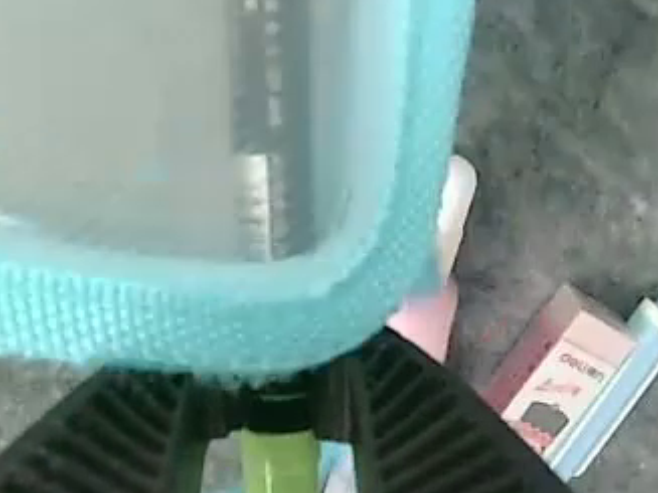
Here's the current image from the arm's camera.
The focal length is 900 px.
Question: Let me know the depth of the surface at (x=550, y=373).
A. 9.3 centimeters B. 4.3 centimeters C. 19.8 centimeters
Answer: C.

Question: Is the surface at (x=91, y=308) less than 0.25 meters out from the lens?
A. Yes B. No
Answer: A.

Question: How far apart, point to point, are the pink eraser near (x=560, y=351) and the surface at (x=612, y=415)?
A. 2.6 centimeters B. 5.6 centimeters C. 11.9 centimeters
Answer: A.

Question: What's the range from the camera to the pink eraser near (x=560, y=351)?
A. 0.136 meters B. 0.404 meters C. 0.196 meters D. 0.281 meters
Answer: C.

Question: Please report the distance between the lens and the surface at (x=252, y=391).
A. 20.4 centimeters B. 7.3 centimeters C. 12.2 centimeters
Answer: C.

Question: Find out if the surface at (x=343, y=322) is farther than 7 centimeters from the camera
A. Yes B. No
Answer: A.

